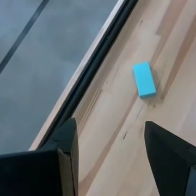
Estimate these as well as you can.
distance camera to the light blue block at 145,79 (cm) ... 30
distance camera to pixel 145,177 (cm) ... 27
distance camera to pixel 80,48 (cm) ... 149
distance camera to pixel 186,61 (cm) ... 30
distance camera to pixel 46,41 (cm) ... 163
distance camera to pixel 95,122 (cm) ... 32
